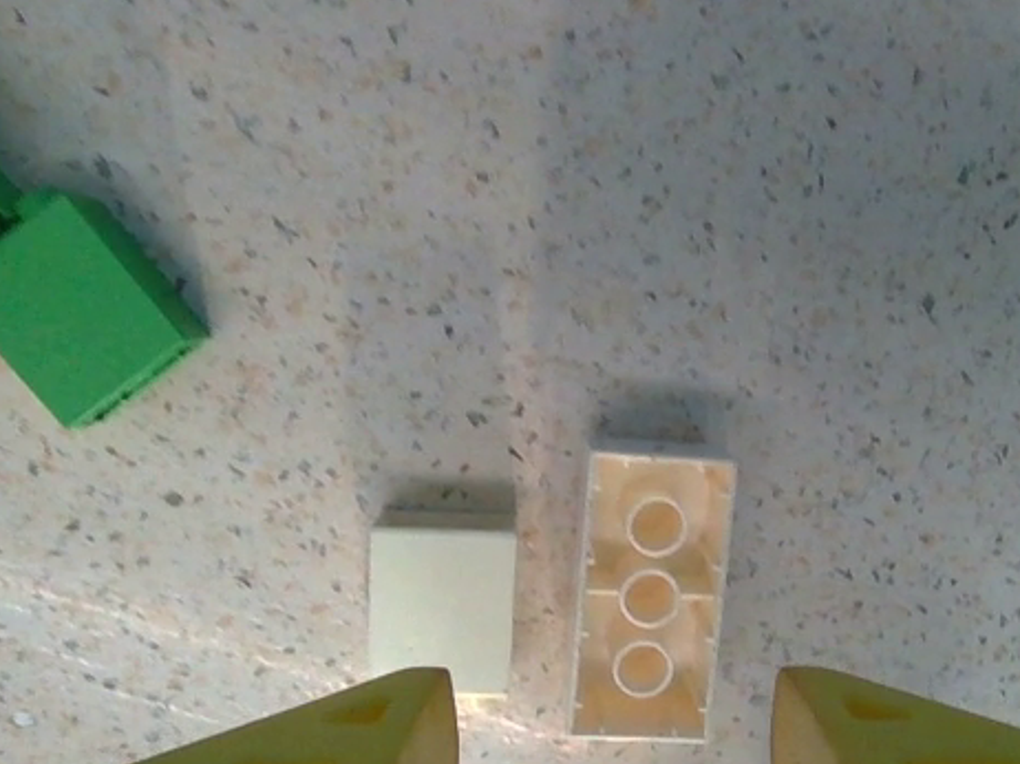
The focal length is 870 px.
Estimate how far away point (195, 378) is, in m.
0.193
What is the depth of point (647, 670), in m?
0.188
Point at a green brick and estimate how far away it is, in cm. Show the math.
Pixel: (65, 294)
Edges: (10, 231), (142, 385)
Size in the image = √((142 − 10)² + (385 − 231)²) = 203 px
True size ≈ 3.9 cm
Depth = focal length × true size ÷ size in the image = 870 × 3.9 ÷ 203 = 16.7 cm
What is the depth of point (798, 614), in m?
0.213
